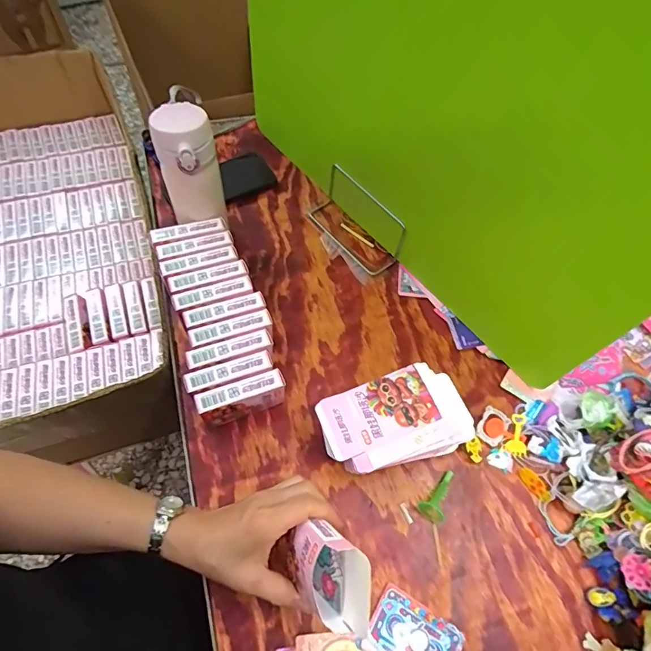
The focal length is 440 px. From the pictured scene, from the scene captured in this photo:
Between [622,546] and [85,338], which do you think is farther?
[85,338]

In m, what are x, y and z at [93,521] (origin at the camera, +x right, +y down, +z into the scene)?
(-0.195, 0.165, 0.365)

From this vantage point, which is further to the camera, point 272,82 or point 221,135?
point 221,135

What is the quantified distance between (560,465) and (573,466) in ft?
0.052

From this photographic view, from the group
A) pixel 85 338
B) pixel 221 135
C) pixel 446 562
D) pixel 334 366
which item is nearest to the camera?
pixel 446 562

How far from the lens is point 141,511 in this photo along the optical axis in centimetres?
37.8

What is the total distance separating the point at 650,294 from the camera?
0.382m

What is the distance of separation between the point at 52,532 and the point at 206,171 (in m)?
0.402

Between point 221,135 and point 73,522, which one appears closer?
point 73,522

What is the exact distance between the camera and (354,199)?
0.652 meters

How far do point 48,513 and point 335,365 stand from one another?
0.326 m

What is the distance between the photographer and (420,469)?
49.9 centimetres

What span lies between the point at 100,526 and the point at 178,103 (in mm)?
440

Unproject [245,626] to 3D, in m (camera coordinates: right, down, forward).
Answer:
(-0.076, 0.286, 0.414)

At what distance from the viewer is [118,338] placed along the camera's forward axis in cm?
60.6

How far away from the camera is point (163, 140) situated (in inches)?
18.80

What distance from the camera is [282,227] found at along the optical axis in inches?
25.94

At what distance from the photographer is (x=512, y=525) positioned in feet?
1.572

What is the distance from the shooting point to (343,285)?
613 mm

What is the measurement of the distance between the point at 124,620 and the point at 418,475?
13.38 inches

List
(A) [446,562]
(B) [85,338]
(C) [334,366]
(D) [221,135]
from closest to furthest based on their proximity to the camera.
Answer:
(A) [446,562] < (C) [334,366] < (B) [85,338] < (D) [221,135]

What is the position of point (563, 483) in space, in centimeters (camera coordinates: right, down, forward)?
(26.7, 17.8, 48.9)

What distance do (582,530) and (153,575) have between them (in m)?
0.463
